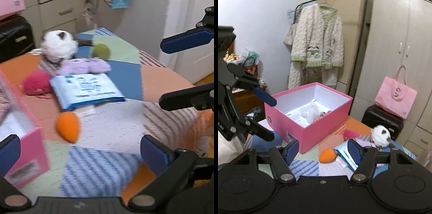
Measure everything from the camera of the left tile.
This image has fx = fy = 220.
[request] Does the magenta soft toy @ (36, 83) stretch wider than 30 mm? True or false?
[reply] true
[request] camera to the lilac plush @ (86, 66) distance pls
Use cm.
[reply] Looks like 44 cm.
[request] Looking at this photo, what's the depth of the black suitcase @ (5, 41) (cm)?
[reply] Somewhere near 96 cm.
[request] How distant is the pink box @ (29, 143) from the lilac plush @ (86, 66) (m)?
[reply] Estimated: 0.23 m.
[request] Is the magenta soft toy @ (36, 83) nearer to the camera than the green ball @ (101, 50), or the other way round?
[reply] The magenta soft toy, it seems.
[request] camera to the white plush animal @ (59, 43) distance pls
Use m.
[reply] Close to 0.48 m.
